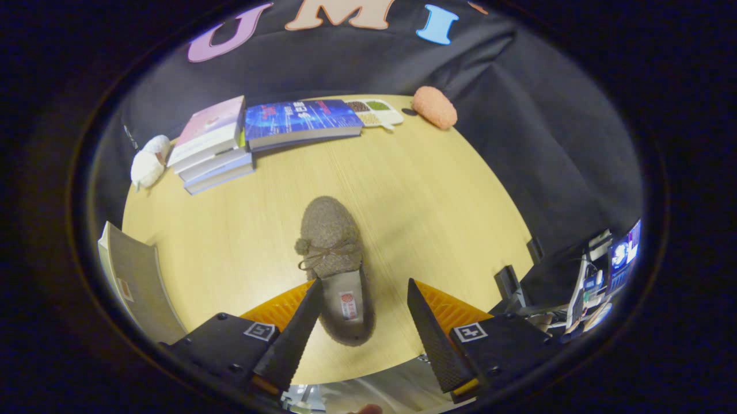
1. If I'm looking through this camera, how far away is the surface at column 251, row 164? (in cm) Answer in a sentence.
It's roughly 30.4 centimetres from the lens.
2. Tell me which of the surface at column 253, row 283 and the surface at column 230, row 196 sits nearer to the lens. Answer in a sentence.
The nearer one is the surface at column 253, row 283.
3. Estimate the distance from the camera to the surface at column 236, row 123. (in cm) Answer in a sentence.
That's 25.9 centimetres.
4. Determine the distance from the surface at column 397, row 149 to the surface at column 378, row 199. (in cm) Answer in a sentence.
My estimate is 17.5 centimetres.
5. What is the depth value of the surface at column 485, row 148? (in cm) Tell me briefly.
Around 84.9 centimetres.
